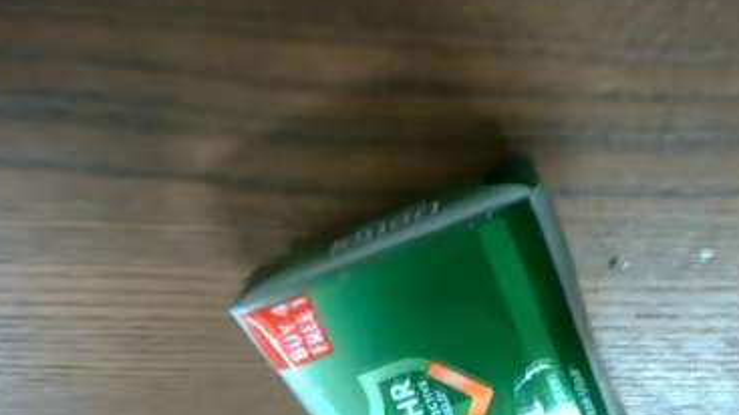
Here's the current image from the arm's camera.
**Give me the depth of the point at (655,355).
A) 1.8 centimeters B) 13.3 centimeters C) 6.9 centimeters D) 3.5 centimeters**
B) 13.3 centimeters

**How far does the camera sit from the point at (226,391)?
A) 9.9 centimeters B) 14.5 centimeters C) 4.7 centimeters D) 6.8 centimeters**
B) 14.5 centimeters

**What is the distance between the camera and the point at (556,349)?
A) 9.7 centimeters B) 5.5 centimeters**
A) 9.7 centimeters

